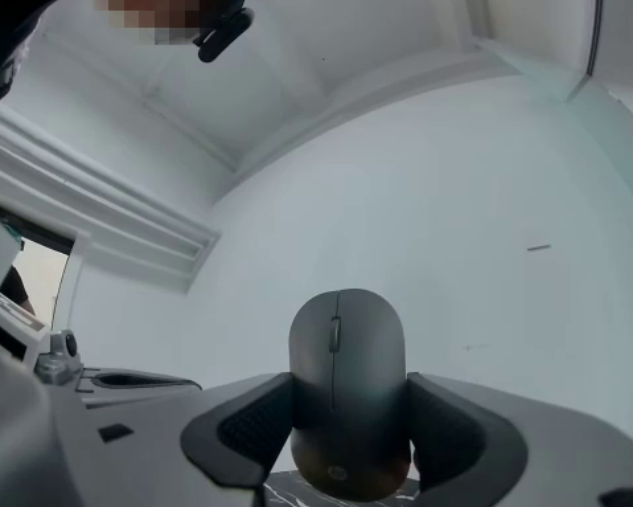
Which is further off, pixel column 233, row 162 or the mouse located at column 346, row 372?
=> pixel column 233, row 162
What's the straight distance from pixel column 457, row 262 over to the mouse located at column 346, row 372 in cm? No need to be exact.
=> 65 cm
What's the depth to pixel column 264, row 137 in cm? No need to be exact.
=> 197 cm
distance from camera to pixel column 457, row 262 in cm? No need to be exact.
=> 55 cm
